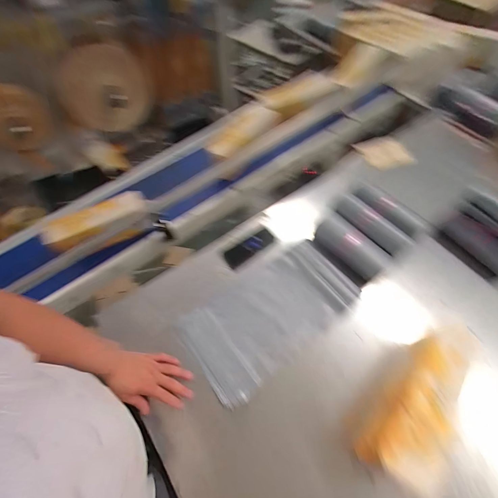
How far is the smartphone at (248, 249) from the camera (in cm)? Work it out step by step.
Opposite edges: (226, 263), (270, 233)
Physical size across the line of sight ≈ 15.8 cm
Size in the image = √((270 − 226)² + (263 − 233)²) = 53 px
Focal length ≈ 270 px
Distance = focal length × physical size / size in the image = 270 × 15.8 / 53 = 80.5 cm
